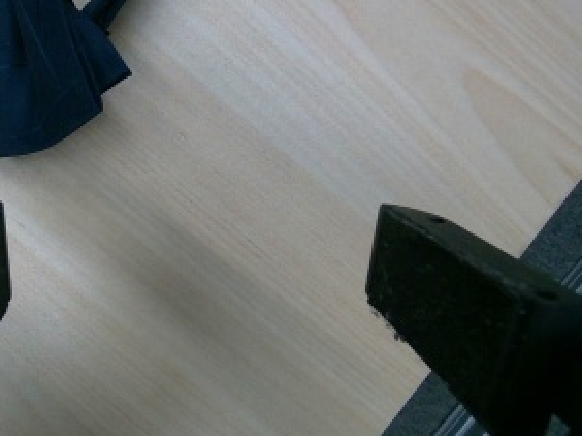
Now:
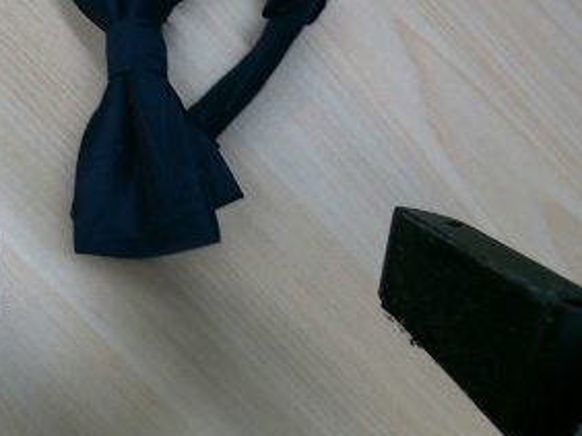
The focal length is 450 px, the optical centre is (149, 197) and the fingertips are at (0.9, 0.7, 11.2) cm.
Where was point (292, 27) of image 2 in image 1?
out of view
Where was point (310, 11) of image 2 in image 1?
out of view
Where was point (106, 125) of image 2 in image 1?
out of view
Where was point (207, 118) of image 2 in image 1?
[95, 7]
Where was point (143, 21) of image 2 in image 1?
out of view
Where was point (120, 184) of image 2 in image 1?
[14, 83]
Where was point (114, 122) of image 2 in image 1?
[1, 19]
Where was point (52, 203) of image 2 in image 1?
out of view
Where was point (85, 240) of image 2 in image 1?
out of view
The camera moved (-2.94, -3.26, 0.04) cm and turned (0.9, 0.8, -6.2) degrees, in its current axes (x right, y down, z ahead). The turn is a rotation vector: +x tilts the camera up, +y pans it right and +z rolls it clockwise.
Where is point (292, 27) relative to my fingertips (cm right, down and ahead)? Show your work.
Match in image 1: out of view, so can't triangulate
Depth by eye ≈ 13.3 cm
Right of the camera = (x − centre x) × depth / focal length = (292 − 149) × 13.3 / 450 = 4.2 cm
Down from the camera = (y − centre y) × depth / focal length = (27 − 197) × 13.3 / 450 = -5.0 cm
Offset = (right, down, depth) − fingertips = (4.2, -5.0, 13.3) − (0.9, 0.7, 11.2) = (3.3, -5.7, 2.1) cm
Between the fingers? no
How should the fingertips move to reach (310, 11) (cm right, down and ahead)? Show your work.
Match in image 1: out of view, so can't triangulate
Depth by eye ≈ 13.1 cm
Right of the camera = (x − centre x) × depth / focal length = (310 − 149) × 13.1 / 450 = 4.7 cm
Down from the camera = (y − centre y) × depth / focal length = (11 − 197) × 13.1 / 450 = -5.4 cm
Offset = (right, down, depth) − fingertips = (4.7, -5.4, 13.1) − (0.9, 0.7, 11.2) = (3.8, -6.1, 1.9) cm
Between the fingers? no
